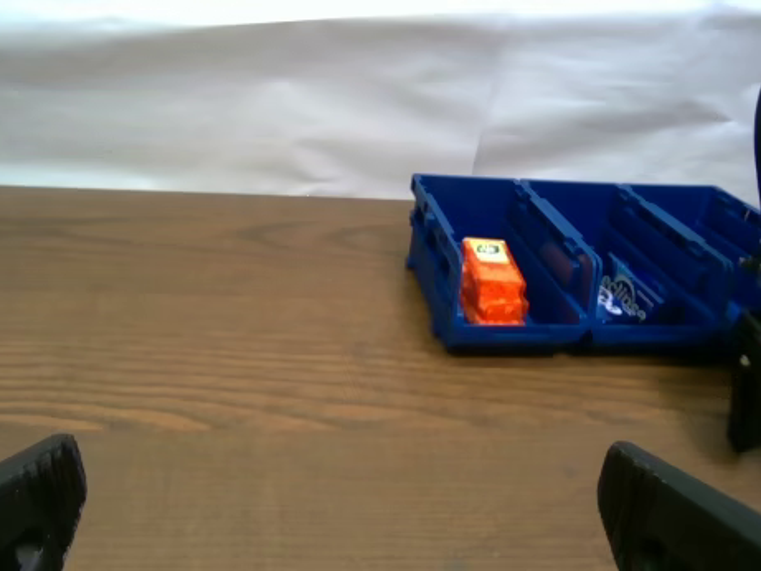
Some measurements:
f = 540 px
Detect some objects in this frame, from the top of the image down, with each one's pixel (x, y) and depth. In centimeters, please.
- blue plastic bin: [557, 266]; 40.6 cm
- blue plastic bin: [695, 278]; 39.7 cm
- orange package: [492, 286]; 40.6 cm
- blue white packet: [624, 296]; 42.3 cm

